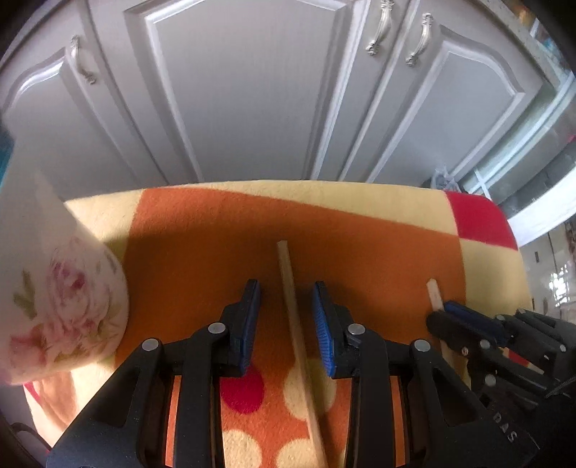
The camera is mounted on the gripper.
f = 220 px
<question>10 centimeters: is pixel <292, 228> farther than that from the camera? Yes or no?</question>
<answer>Yes.</answer>
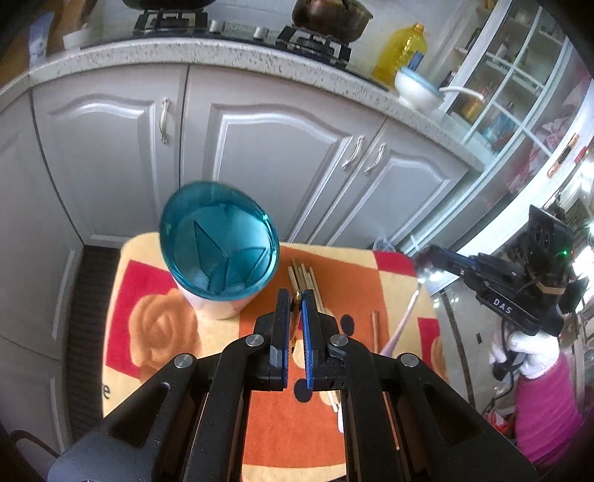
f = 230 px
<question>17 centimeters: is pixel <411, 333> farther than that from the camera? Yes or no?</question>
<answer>Yes.</answer>
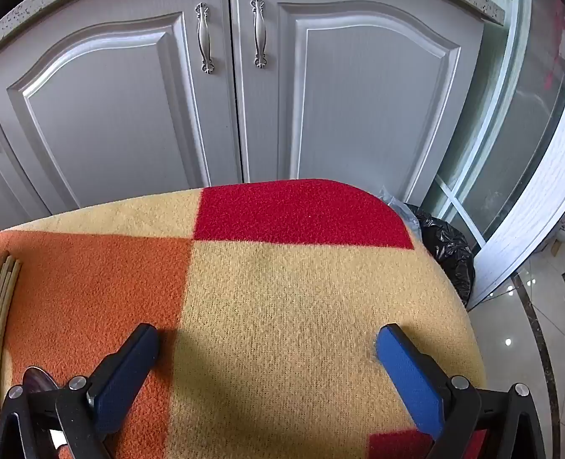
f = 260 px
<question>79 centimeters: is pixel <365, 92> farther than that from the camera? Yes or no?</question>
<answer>No.</answer>
